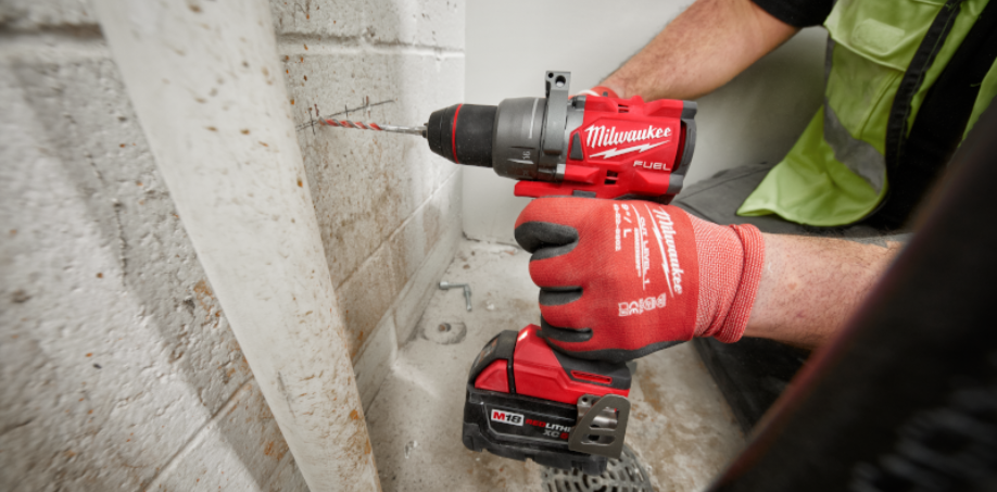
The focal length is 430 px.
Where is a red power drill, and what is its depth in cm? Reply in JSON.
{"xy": [549, 166], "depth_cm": 29.7}
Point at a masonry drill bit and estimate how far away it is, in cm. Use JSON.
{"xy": [375, 126], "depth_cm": 29.1}
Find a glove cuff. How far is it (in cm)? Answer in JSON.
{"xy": [744, 285], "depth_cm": 25.6}
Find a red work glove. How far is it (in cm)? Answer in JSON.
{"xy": [635, 275], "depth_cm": 24.1}
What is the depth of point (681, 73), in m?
0.438
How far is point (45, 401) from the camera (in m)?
0.160
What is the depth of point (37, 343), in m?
0.155
